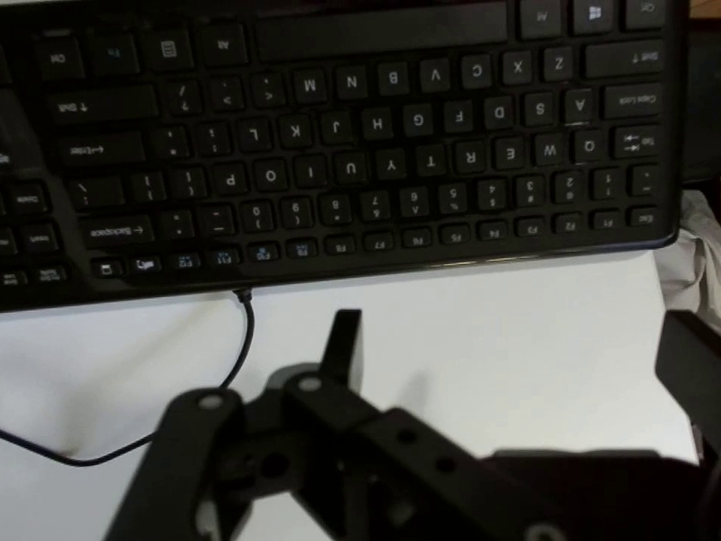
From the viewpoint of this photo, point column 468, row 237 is 271 mm away.
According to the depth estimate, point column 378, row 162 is 261 mm from the camera.
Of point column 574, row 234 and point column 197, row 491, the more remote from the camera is point column 574, row 234.
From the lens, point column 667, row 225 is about 268 mm away.
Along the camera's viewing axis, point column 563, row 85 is 251 mm out.
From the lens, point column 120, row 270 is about 281 mm away.
